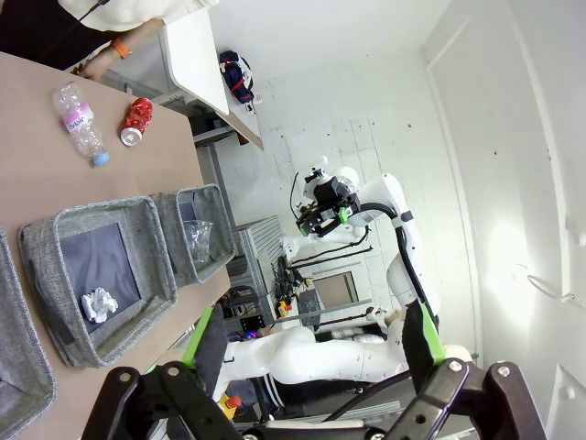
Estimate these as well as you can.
Prompt: How far back from the lens is the bottle at <79, 128>?
Response: About 1.6 feet

Prompt: How far back from the lens is pixel <557, 332>?
Response: About 6.0 feet

Prompt: How far back from the lens is pixel <569, 218>?
Response: About 5.2 feet

Prompt: How far back from the lens is pixel <478, 93>?
Response: About 7.8 feet

Prompt: How far back from the lens is pixel <475, 49>?
Response: About 7.1 feet

